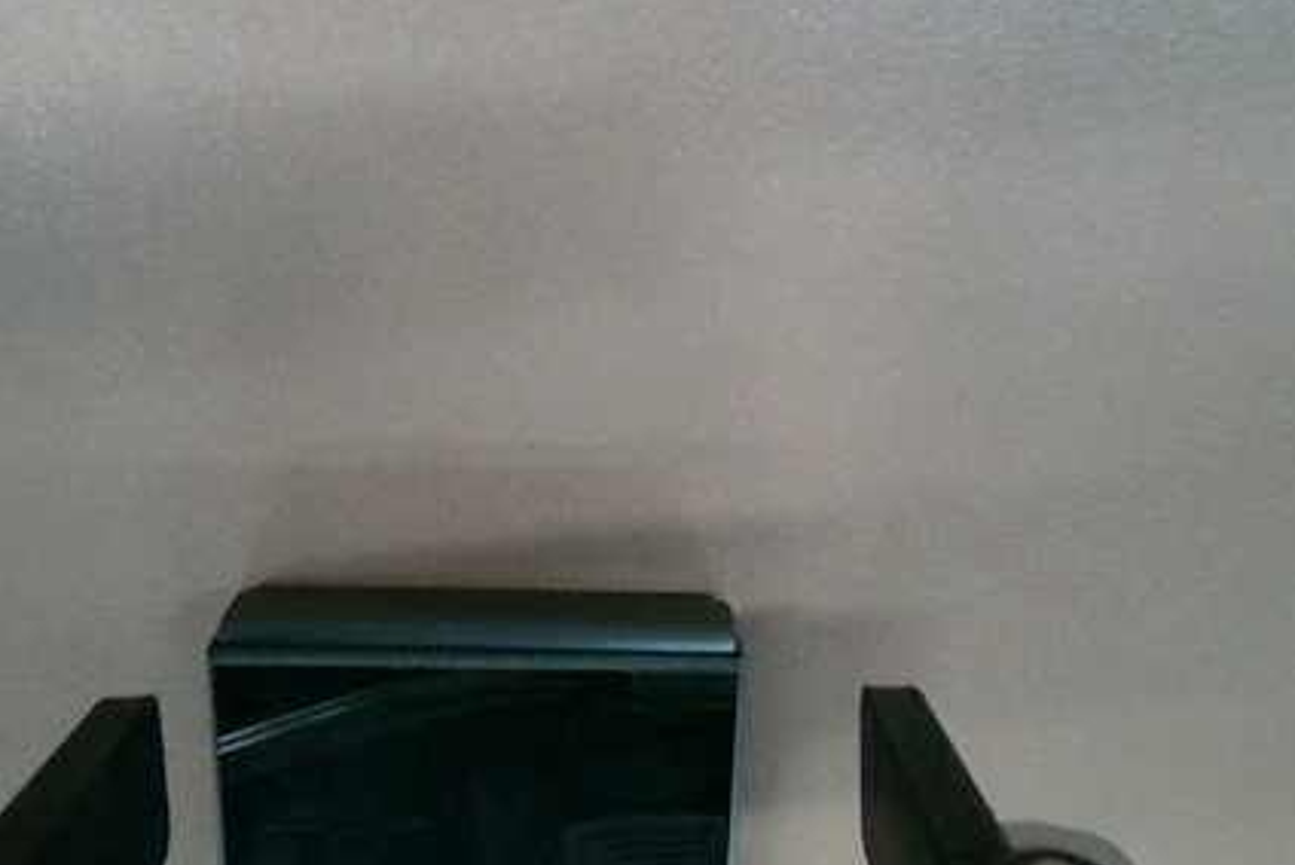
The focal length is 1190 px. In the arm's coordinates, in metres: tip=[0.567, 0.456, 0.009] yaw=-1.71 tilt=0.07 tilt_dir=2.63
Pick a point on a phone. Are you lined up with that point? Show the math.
Phone: pixel (477, 796)
Spot straight below the gripper: (512, 713)
Gap right in the picture ≈ -0.005 m
Gap up in the picture ≈ -0.011 m
Picture right, in the arm's axes = (cos(yaw), sin(yaw)) = (cos(-1.71), sin(-1.71)) = (-0.139, -0.990)
Picture up, in the arm's axes = (-sin(yaw), cos(yaw)) = (0.990, -0.139)
Move = gap right * picture right + gap up * picture up = -0.005 * (-0.139, -0.990) + (-0.011) * (0.990, -0.139) = (-0.010, 0.006) m
Goal = tip + move = (0.567, 0.456) + (-0.010, 0.006) = (0.557, 0.462) m
Distance to move = sqrt((-0.010)^2 + 0.006^2) = 0.012 m
Lined up (within 0.02 m)? 0.012 < 0.02, so yes
